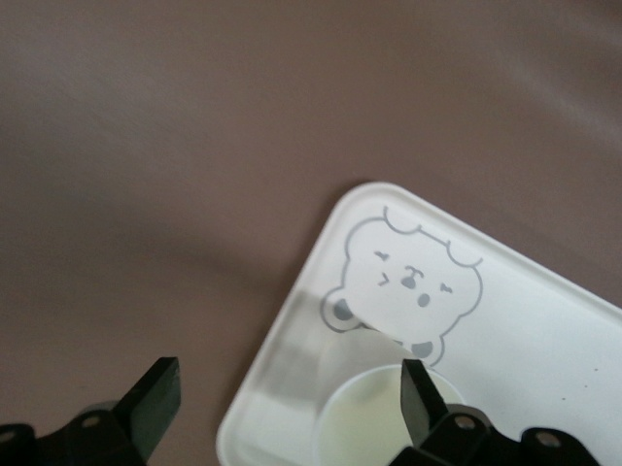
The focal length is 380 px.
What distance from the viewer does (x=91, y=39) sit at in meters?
0.231

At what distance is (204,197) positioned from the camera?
24.4cm

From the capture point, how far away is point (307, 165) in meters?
0.247

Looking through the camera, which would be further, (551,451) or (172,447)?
(172,447)

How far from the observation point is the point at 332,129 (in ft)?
0.810

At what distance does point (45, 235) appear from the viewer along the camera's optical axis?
0.780 feet

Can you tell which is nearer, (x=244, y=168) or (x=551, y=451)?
(x=551, y=451)

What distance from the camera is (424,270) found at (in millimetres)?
255

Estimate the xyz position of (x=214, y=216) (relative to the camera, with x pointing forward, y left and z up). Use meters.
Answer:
(0.245, 0.065, 0.014)

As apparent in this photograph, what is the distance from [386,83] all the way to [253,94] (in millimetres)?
87

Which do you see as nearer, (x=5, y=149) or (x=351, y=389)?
(x=351, y=389)

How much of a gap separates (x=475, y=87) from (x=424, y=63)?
3.9cm

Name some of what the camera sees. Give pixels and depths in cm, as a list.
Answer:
- tray (544,320): 26.5 cm

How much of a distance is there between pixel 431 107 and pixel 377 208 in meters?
0.077

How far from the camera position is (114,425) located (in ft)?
0.339

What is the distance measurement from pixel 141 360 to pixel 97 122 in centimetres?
15.6

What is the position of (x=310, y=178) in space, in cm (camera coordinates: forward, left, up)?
(24.8, 0.2, 3.9)

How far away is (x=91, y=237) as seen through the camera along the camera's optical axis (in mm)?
240
